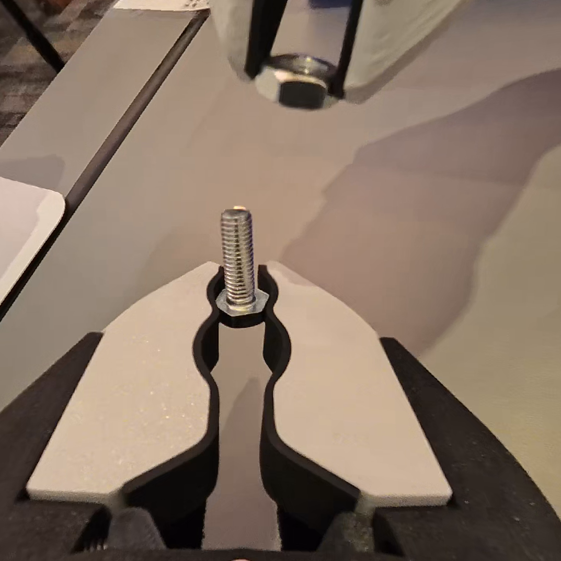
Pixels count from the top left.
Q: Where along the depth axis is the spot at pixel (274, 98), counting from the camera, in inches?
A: 2.9 inches
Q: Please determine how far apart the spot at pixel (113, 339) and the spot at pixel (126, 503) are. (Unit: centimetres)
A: 3.9 centimetres
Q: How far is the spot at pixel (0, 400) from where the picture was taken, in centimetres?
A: 26.7 centimetres
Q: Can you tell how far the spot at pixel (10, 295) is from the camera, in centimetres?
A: 32.1 centimetres
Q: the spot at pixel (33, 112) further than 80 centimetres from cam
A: no
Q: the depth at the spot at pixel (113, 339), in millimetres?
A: 90 millimetres
